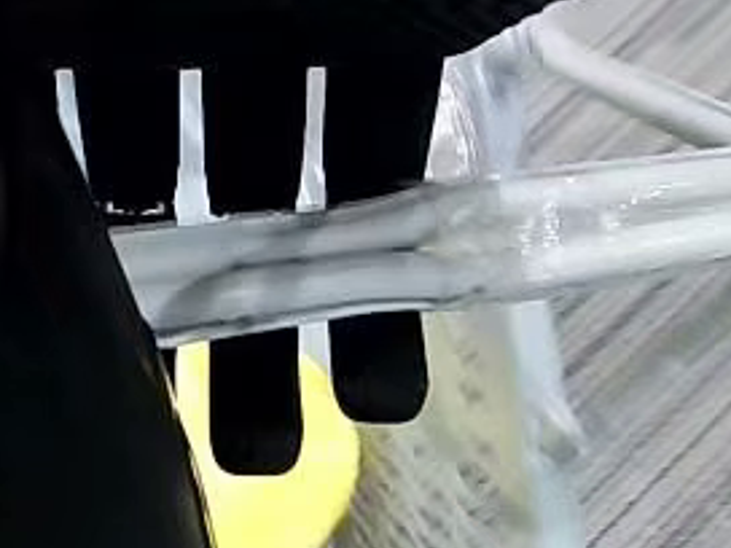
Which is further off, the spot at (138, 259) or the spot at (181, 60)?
The spot at (138, 259).
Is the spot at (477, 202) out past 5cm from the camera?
Yep.
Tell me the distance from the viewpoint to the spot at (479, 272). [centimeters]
10cm.
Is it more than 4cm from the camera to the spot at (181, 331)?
Yep.
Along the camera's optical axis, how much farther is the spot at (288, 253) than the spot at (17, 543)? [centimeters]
3cm.
